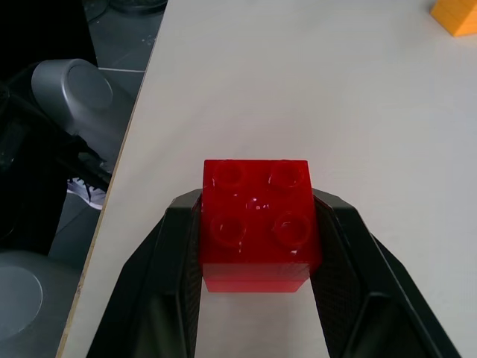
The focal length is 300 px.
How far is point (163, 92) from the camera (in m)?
0.175
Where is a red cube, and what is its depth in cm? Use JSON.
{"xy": [261, 246], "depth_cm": 7.6}
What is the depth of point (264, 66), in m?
0.190
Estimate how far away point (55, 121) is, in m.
0.321
